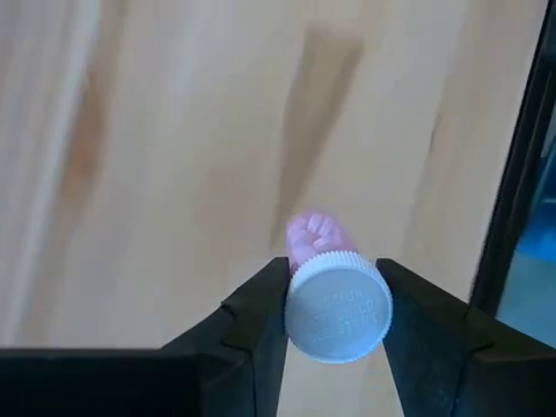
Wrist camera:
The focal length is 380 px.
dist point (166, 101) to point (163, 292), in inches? ~3.7 inches
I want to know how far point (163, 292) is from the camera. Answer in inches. Around 7.6 inches.
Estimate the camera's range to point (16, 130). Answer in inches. The depth is 7.0 inches.
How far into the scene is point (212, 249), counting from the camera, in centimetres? Looks like 19.5 centimetres.
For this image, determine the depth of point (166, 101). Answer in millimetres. Roughly 185 millimetres.
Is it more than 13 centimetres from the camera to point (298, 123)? yes
